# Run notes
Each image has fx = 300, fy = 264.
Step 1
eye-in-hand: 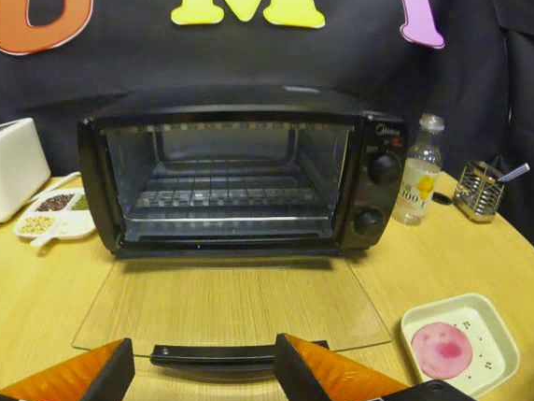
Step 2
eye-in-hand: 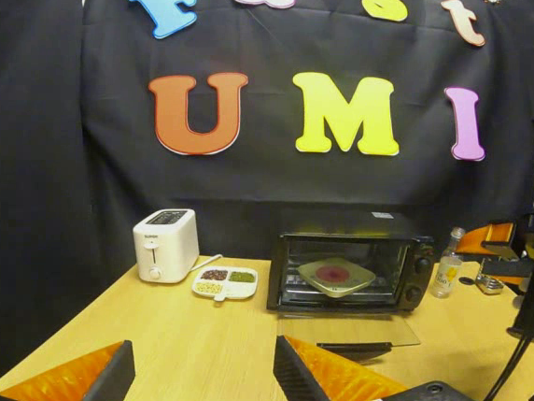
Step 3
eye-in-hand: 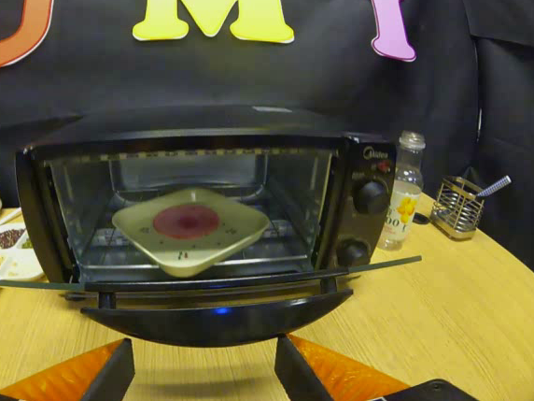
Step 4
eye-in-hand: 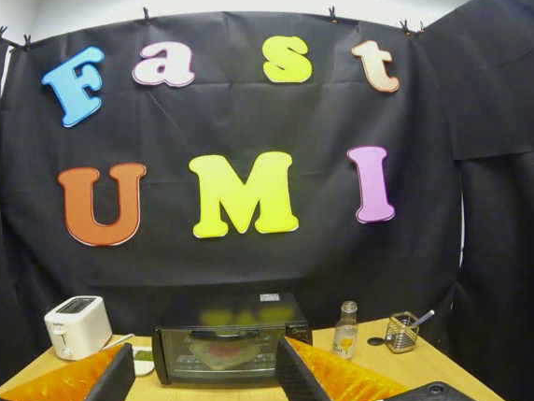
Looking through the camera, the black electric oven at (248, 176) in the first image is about 0.432 m away.
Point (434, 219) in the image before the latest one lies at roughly 0.484 m from the camera.
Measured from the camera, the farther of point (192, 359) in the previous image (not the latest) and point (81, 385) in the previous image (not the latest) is point (192, 359) in the previous image (not the latest).
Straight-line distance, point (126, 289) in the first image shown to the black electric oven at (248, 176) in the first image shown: 0.246 m.
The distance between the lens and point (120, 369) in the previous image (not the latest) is 0.104 m.
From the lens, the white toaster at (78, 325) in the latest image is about 0.555 m away.
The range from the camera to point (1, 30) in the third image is 0.311 m.
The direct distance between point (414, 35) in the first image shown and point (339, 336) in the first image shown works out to 0.748 m.
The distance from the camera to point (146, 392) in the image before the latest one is 0.170 m.
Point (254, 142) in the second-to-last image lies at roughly 0.210 m from the camera.
